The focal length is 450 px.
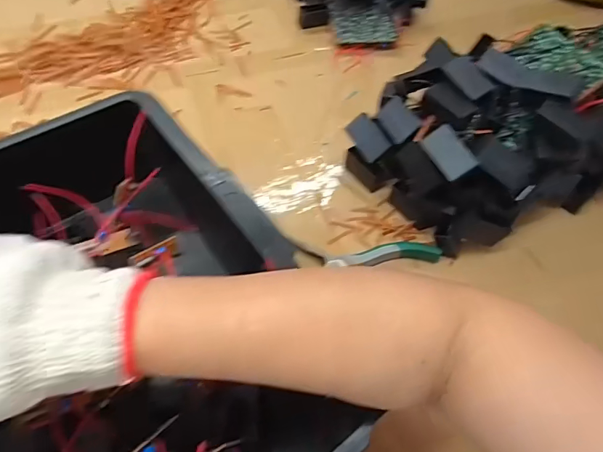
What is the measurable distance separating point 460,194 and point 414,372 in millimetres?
227

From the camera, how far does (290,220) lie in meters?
0.464

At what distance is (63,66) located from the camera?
22.80 inches

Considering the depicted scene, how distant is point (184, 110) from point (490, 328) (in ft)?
1.450

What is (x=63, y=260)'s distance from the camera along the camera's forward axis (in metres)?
0.243

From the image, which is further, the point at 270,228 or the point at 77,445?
the point at 270,228

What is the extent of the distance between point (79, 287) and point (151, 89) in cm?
40.4

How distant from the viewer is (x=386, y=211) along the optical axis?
18.42 inches

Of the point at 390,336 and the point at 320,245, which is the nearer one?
the point at 390,336

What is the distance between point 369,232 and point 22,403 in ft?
1.046

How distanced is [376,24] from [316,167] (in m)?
0.281

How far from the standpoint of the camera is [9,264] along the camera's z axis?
21.6 centimetres

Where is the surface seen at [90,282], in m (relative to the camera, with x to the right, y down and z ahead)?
(-0.099, 0.026, 0.227)

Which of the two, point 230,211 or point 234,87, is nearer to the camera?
point 230,211

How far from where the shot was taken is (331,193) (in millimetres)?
485

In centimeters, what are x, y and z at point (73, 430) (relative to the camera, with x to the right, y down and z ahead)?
(-12.3, 11.0, 26.7)

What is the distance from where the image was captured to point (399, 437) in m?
0.347

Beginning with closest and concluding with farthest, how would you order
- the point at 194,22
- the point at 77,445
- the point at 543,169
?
the point at 77,445 → the point at 543,169 → the point at 194,22

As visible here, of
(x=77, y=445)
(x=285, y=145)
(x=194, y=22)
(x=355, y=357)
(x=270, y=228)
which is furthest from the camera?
(x=194, y=22)

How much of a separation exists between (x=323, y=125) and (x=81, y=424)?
0.391 m

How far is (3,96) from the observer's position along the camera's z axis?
0.556m

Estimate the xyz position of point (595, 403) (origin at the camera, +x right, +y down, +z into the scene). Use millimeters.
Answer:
(129, 77, 194)

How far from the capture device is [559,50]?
43.4 cm
